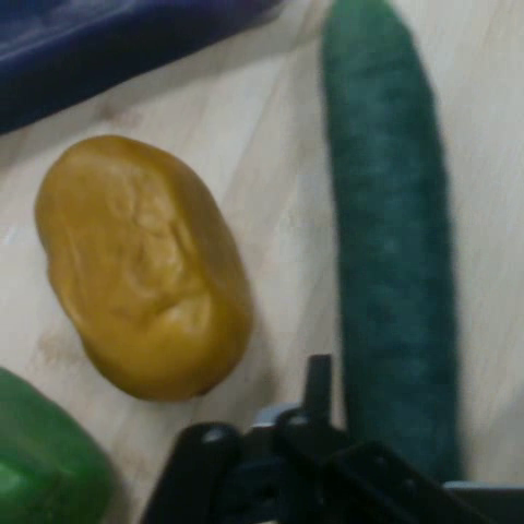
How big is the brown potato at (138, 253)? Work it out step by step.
Physical span ≈ 8.6 cm
Opposite edges: (82, 141), (207, 391)
Span in pixels = sqrt((207 - 82)^2 + (391 - 141)^2) = 280 px
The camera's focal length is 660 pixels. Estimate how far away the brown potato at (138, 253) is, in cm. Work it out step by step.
Distance = focal length * physical span / span in pixels = 660 * 8.6 / 280 = 20.3 cm
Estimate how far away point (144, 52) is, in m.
0.25
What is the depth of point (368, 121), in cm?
20.6
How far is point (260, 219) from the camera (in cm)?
24.9
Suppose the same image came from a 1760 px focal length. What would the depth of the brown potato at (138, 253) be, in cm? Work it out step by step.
Distance = focal length * physical span / span in pixels = 1760 * 8.6 / 280 = 54.1 cm
